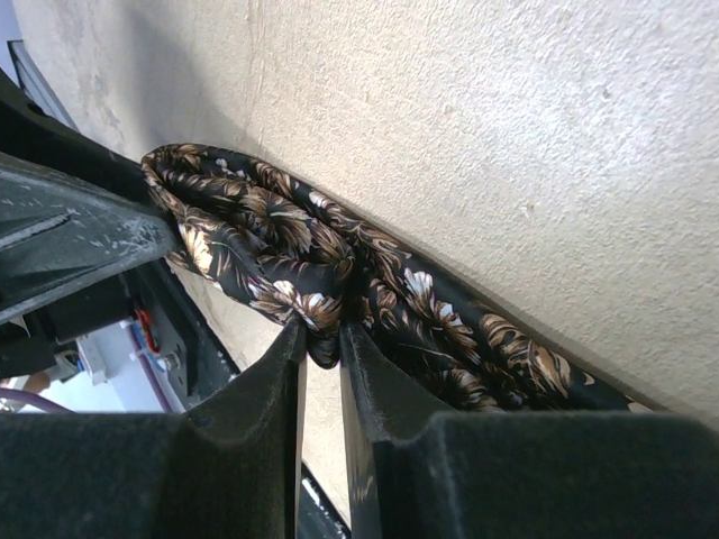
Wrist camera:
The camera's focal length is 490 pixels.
1. Which of the spot at x=109, y=73 and the spot at x=679, y=103 is at the greater distance from the camera? Answer in JSON.
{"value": "spot at x=109, y=73"}
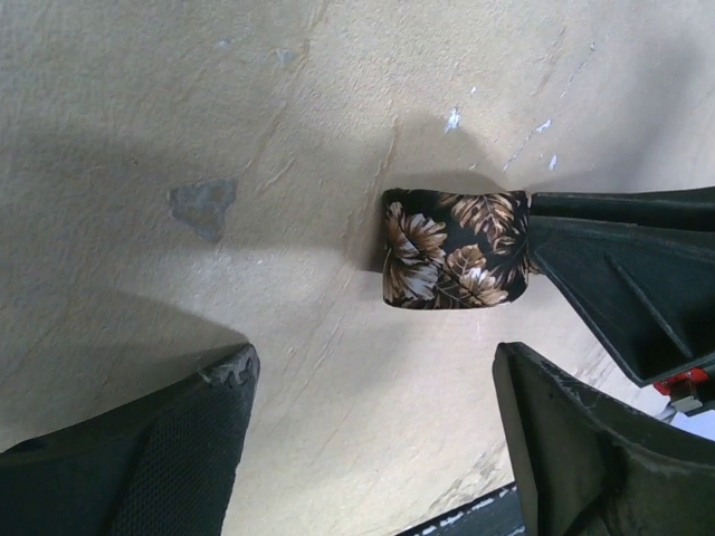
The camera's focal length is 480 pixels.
2. Which of the spot at x=445, y=247 and the spot at x=136, y=21 is at the greater distance from the camera? Answer in JSON.
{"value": "spot at x=445, y=247"}
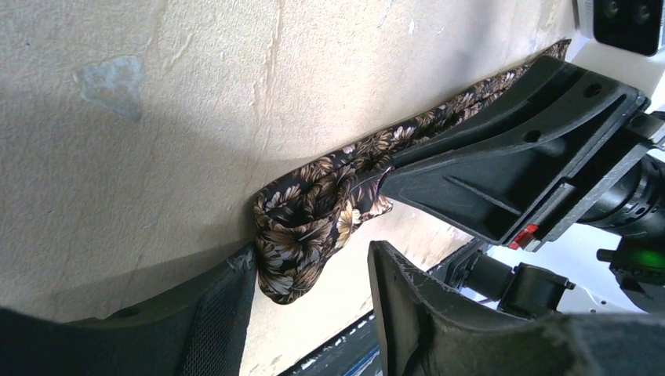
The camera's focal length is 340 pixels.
3. Which of the spot at x=235, y=291 and the spot at x=639, y=359 is at the greater distance from the camera? Answer in JSON.
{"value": "spot at x=235, y=291"}
